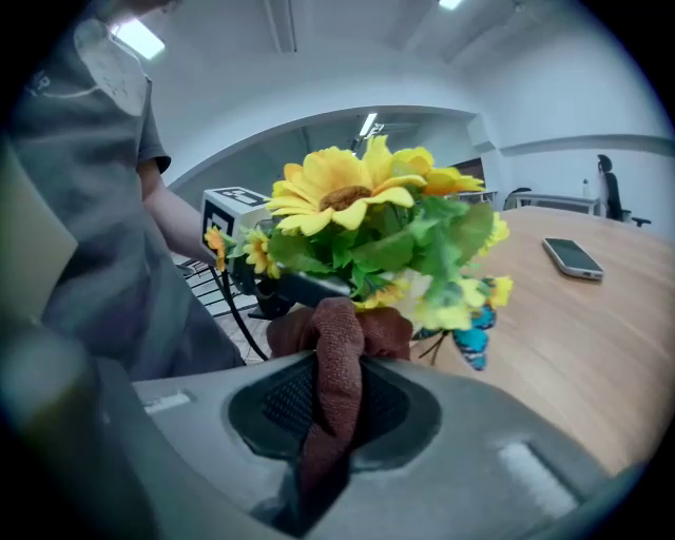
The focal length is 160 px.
Judging by eye, the point at column 310, row 143 is 13.8 feet from the camera.
Taking depth into account, the point at column 307, row 129 and the point at column 310, row 143 are 2.8 feet apart.
Depth comparison of the point at column 285, row 128 and the point at column 314, row 146: the farther is the point at column 314, row 146.
From the camera's viewpoint, the closer of the point at column 243, row 135 and the point at column 430, row 149 is the point at column 243, row 135.
